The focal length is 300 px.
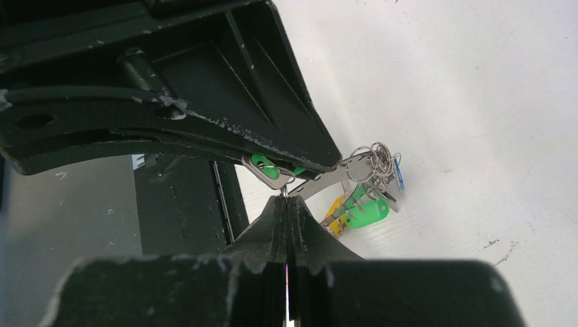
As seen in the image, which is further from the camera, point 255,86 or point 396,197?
point 396,197

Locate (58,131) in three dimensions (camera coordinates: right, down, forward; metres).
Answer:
(-0.061, -0.008, 0.078)

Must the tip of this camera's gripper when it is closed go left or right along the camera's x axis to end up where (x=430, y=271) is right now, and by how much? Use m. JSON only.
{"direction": "right", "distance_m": 0.017}

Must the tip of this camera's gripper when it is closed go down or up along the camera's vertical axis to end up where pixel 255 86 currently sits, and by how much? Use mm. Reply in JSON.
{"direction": "up", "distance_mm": 47}

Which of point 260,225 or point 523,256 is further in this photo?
point 523,256

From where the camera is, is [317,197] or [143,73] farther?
[317,197]

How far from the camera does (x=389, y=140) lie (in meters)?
0.33

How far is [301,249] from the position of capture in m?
0.08

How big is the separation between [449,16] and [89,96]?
39.7 cm

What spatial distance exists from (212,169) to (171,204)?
7.6 cm

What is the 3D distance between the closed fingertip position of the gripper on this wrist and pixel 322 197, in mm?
191

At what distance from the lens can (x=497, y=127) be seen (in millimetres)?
295

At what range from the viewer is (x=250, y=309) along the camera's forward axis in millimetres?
44

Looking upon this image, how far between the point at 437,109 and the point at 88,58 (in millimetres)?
329

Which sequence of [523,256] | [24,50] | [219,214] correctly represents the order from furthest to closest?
[219,214] → [523,256] → [24,50]

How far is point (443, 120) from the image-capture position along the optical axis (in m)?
0.32

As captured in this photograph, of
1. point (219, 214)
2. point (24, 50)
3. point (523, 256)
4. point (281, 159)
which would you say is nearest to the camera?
point (24, 50)

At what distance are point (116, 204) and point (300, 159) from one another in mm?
421

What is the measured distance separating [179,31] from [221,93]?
2.5 cm

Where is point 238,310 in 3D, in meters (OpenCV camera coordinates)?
(-0.006, 0.018, 0.036)

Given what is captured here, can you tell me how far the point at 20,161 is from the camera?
0.285ft

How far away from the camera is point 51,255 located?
0.47 m

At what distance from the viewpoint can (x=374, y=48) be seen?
1.202 ft

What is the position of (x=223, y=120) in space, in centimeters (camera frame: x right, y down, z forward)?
(-2.1, -1.4, 10.0)

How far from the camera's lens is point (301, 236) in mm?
91

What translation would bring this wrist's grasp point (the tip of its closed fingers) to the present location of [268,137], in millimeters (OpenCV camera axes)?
(-5, -27, -34)

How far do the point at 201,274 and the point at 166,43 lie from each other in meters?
0.09
